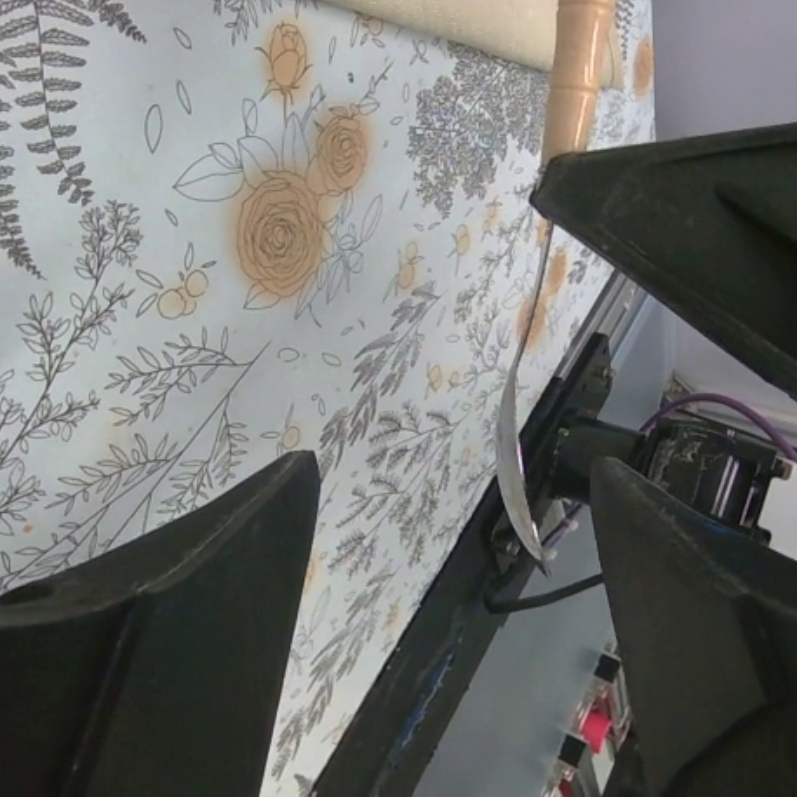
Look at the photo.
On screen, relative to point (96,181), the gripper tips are lower.
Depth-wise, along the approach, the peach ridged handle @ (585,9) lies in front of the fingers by 6.0 centimetres.
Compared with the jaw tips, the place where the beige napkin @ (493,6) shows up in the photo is higher.
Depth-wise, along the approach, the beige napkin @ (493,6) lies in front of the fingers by 24.2 centimetres.
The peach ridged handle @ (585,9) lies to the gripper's right.
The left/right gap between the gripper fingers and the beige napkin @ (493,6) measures 1.6 centimetres to the right.
